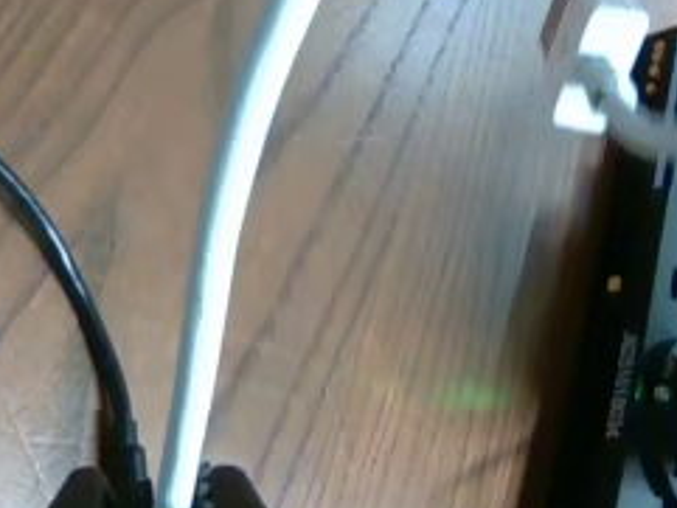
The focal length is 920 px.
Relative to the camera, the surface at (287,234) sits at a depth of 284 millimetres.
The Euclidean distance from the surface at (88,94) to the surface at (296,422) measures 113 millimetres.
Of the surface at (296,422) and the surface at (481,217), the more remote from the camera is the surface at (481,217).
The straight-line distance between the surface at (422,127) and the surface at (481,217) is 43 millimetres.
